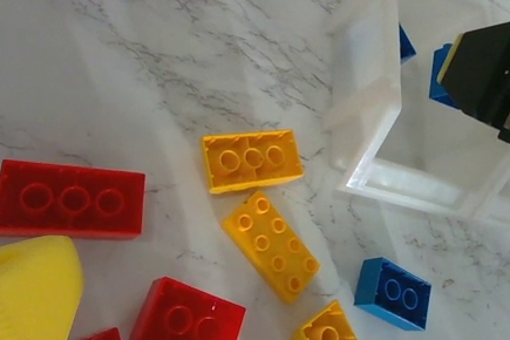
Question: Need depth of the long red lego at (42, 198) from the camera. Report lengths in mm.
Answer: Estimated at 211 mm.

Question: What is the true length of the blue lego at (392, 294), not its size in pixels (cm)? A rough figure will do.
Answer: About 5 cm.

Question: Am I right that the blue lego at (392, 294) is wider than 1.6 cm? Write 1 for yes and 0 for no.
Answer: 1

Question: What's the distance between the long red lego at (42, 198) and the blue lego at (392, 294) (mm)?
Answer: ~216 mm

